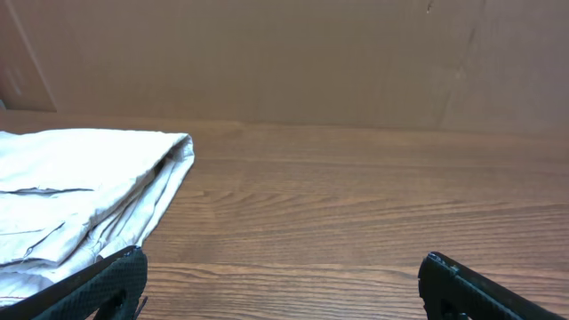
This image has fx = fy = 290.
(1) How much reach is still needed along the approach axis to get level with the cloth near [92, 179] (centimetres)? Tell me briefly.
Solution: To be level with the cloth near [92, 179], the gripper must still advance 21.7 cm.
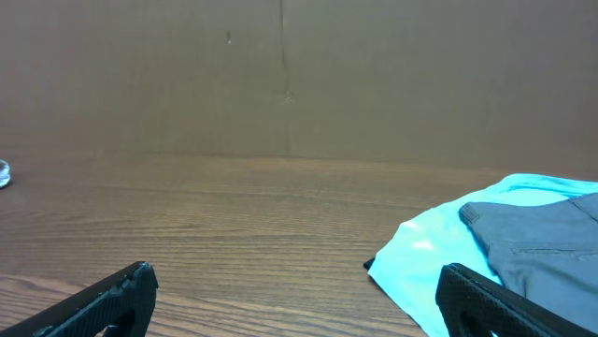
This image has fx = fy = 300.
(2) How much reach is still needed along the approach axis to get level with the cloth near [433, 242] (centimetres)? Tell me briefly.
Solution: To be level with the cloth near [433, 242], the gripper must still advance 23.0 cm.
